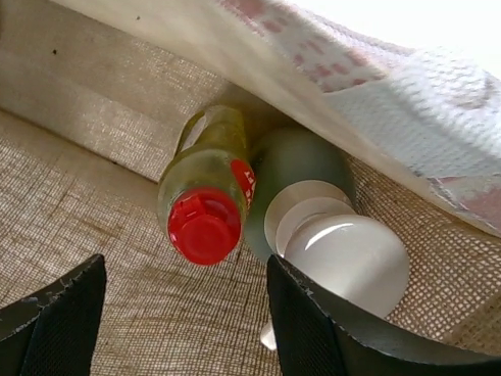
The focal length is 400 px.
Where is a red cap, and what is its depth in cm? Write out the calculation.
Position in the image: (205, 216)
Edge pixels: (178, 197), (231, 250)
Apparent size = √((231 − 178)² + (250 − 197)²) = 75 px
Real size ≈ 3.0 cm
Distance from the camera = focal length × real size ÷ apparent size = 400 × 3.0 ÷ 75 = 16.0 cm
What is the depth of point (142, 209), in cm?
34.2
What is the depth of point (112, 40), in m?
0.324
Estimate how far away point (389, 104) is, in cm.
8.8
